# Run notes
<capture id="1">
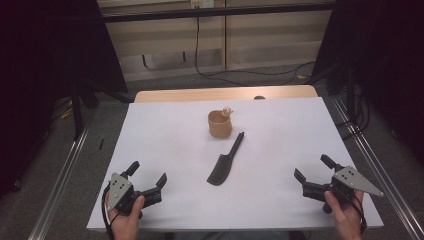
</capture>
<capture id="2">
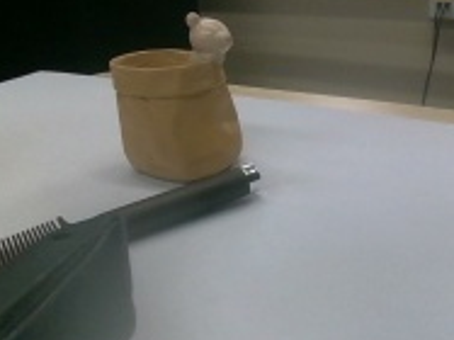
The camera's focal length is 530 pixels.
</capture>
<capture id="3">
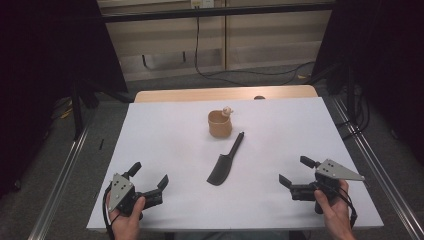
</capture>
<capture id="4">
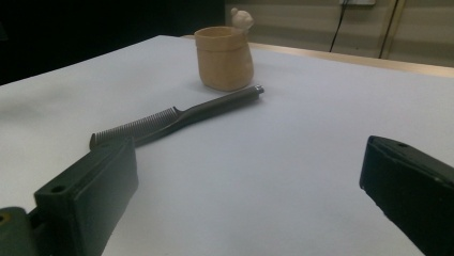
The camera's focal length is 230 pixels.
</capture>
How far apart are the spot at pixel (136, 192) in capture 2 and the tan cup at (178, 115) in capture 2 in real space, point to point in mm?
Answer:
About 60 mm.
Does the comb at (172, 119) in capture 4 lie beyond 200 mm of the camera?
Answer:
yes
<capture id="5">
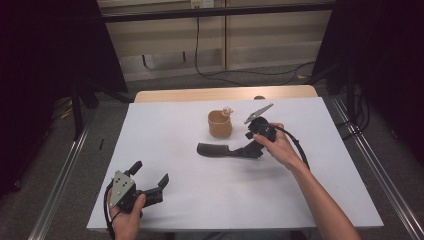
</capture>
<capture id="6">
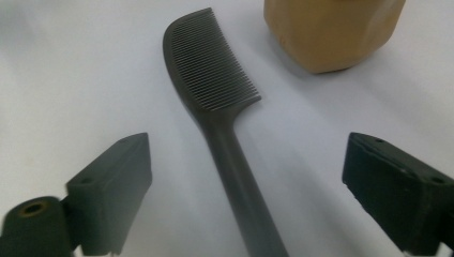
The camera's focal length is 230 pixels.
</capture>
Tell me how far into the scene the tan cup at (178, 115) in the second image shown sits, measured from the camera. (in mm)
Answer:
The camera is 357 mm from the tan cup at (178, 115) in the second image shown.
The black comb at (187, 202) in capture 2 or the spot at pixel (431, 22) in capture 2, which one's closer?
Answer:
The black comb at (187, 202) in capture 2 is closer to the camera.
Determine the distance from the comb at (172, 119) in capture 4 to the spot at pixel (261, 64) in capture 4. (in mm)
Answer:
roughly 217 mm
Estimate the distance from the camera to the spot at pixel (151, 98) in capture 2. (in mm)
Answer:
I'd estimate 356 mm.
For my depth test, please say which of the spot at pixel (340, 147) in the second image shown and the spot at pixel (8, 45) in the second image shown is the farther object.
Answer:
It's the spot at pixel (8, 45) in the second image shown.
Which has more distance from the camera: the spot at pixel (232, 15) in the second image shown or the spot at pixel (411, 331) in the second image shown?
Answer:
The spot at pixel (232, 15) in the second image shown, I'd say.
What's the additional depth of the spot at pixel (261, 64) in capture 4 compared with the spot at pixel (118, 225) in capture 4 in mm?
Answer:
It's 242 mm deeper.
